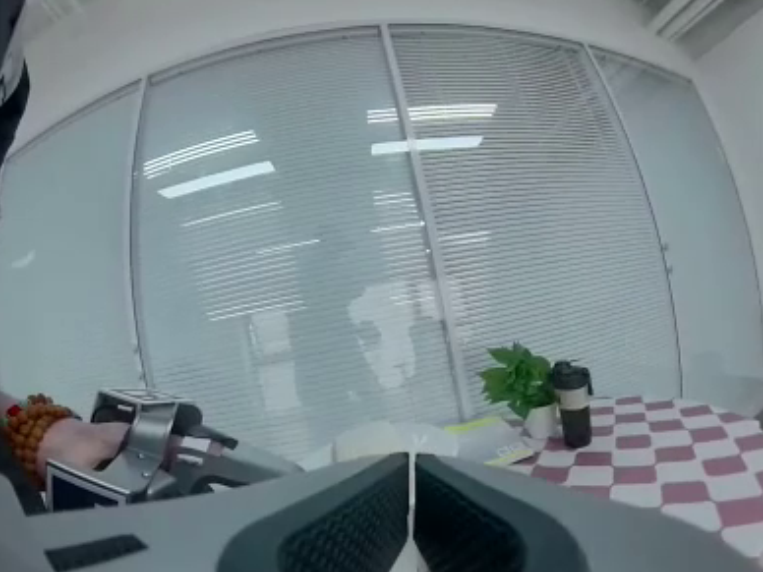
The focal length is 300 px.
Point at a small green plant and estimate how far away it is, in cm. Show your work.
Location: (520, 384)
Opposite edges: (507, 406), (532, 355)
Apparent size = sqrt((532 - 507)^2 + (406 - 355)^2) = 57 px
Real size ≈ 14.7 cm
Depth = focal length * real size / apparent size = 300 * 14.7 / 57 = 77.4 cm
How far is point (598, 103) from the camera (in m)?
1.162
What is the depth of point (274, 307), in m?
0.915
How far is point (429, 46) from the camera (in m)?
1.049
